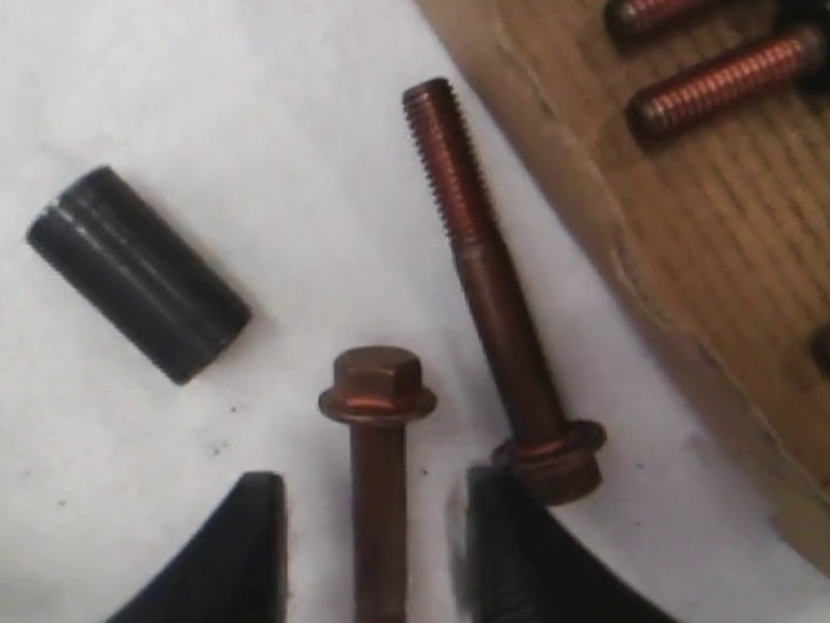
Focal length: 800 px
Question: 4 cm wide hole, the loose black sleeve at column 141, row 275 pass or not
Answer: yep

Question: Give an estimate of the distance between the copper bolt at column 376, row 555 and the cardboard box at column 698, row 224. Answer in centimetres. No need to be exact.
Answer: 8 cm

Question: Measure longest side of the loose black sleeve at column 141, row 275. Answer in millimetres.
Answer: 34 mm

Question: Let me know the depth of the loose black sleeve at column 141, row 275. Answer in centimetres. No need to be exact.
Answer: 13 cm

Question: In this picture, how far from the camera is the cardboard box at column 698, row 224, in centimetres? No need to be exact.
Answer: 14 cm

